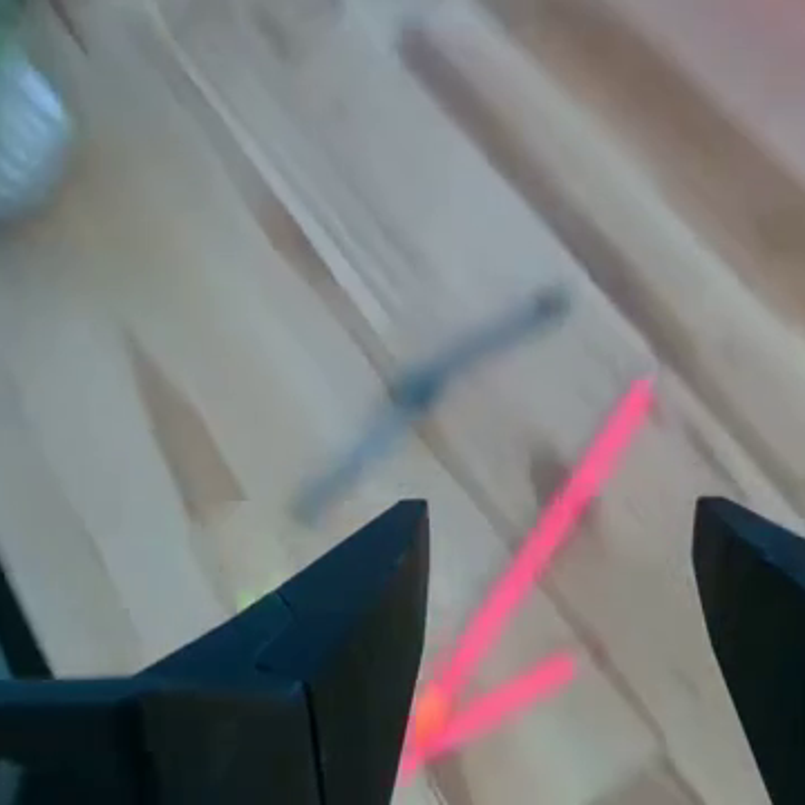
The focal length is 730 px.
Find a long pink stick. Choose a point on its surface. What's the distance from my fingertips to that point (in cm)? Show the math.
Where the fingertips would meet: pixel (571, 527), depth ~ 10.9 cm
Long pink stick: pixel (573, 495), depth ~ 29.0 cm
Ahead = object depth - fingertip depth = 29.0 - 10.9 = 18.1 cm
Right of the fingertips ~ 1.8 cm
Down from the fingertips ~ 1.8 cm
Straight-line distance = sqrt(ahead**2 + right**2 + down**2) = sqrt(18.1**2 + 1.8**2 + 1.8**2) = 18.3 cm
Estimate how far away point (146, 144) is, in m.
0.386
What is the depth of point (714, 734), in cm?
26.2
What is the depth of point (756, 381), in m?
0.280
